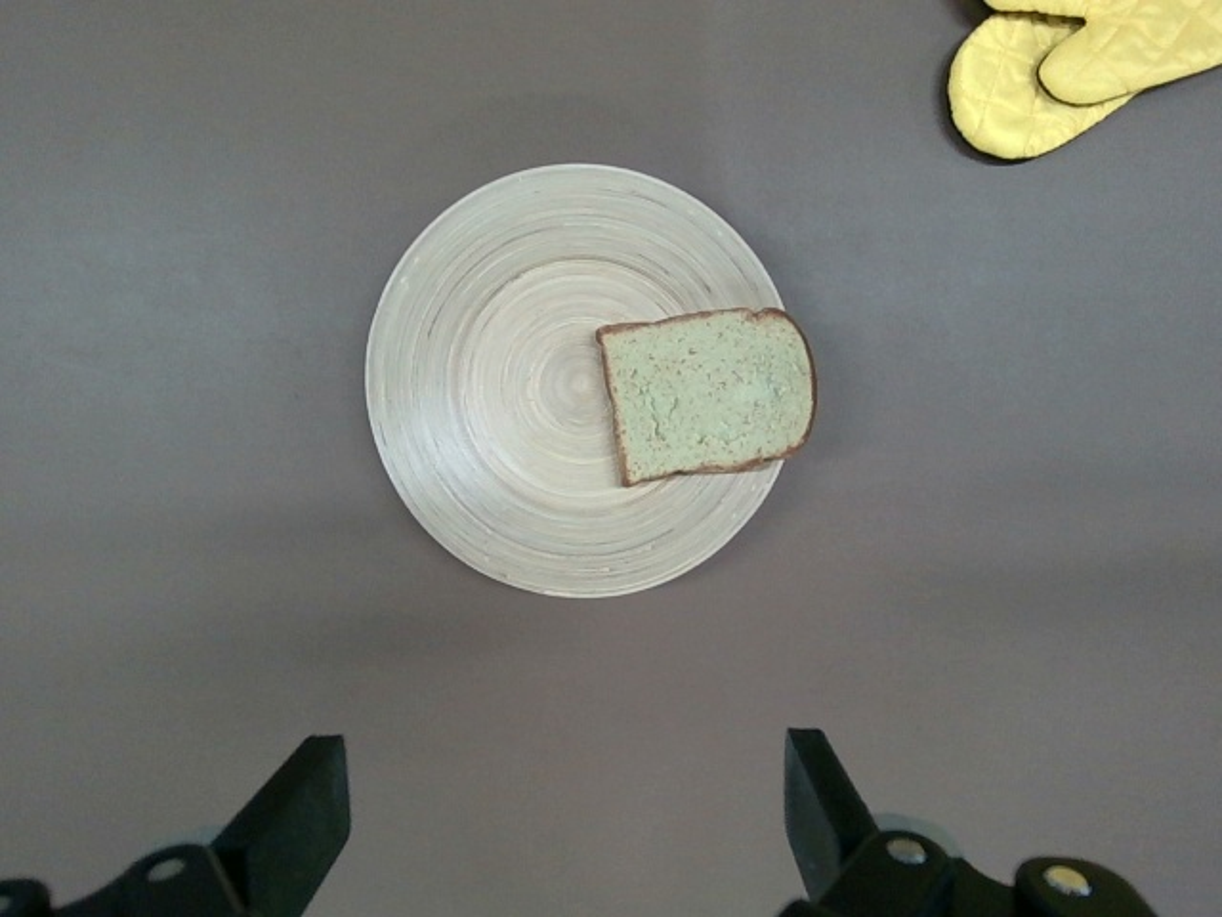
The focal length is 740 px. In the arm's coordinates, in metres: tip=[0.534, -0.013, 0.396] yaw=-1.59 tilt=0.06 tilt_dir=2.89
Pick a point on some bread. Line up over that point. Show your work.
Bread: pixel (711, 390)
Where the gripper would land: (610, 473)
Gap right in the picture ≈ 0.071 m
Gap up in the picture ≈ 0.061 m
Picture right, in the arm's axes = (cos(yaw), sin(yaw)) = (cos(-1.59), sin(-1.59)) = (-0.019, -1.000)
Picture up, in the arm's axes = (-sin(yaw), cos(yaw)) = (1.000, -0.019)
Move = gap right · picture right + gap up · picture up = 0.071 · (-0.019, -1.000) + 0.061 · (1.000, -0.019) = (0.060, -0.072) m
Goal = tip + move = (0.534, -0.013) + (0.060, -0.072) = (0.594, -0.085) m
Length of the move = √(0.060² + (-0.072)²) = 0.094 m
Lined up already (within 0.02 m)? 0.094 ≥ 0.02, so no
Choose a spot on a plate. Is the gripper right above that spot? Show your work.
Plate: pixel (485, 392)
Where the gripper would land: (610, 473)
Gap right in the picture ≈ -0.091 m
Gap up in the picture ≈ 0.061 m
Picture right, in the arm's axes = (cos(yaw), sin(yaw)) = (cos(-1.59), sin(-1.59)) = (-0.019, -1.000)
Picture up, in the arm's axes = (-sin(yaw), cos(yaw)) = (1.000, -0.019)
Move = gap right · picture right + gap up · picture up = -0.091 · (-0.019, -1.000) + 0.061 · (1.000, -0.019) = (0.063, 0.090) m
Goal = tip + move = (0.534, -0.013) + (0.063, 0.090) = (0.597, 0.077) m
Length of the move = √(0.063² + 0.090²) = 0.110 m
Lined up (within 0.02 m)? 0.110 ≥ 0.02, so no
